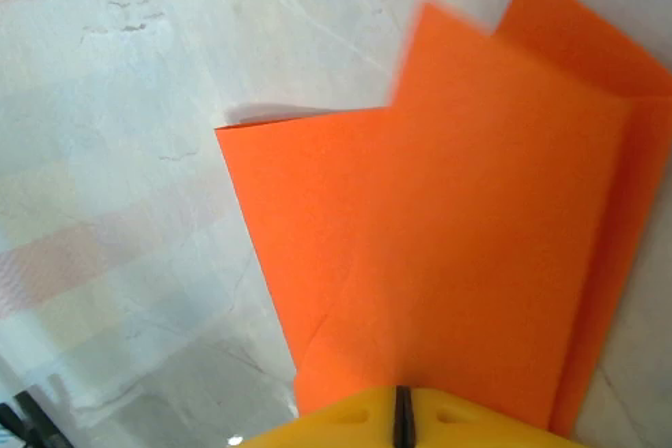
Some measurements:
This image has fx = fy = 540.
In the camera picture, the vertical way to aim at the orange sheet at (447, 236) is up.
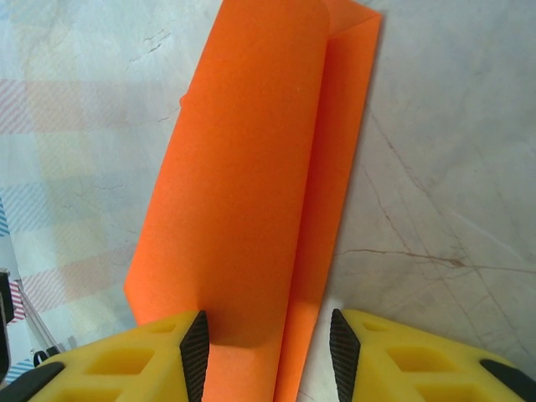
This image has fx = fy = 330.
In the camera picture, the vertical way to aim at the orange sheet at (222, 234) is up.
